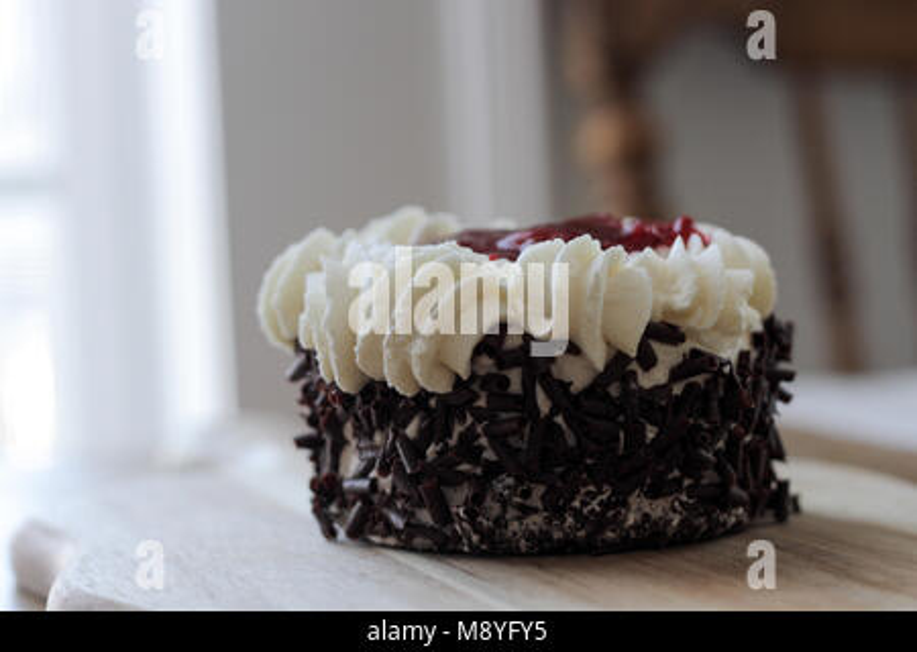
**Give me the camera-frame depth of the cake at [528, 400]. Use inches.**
roughly 15.5 in

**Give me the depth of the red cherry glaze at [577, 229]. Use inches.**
roughly 17.3 in

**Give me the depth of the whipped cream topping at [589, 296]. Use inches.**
roughly 15.1 in

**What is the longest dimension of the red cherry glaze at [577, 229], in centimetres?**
roughly 5.8 cm

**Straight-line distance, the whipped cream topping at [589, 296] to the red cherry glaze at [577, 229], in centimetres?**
roughly 5.6 cm

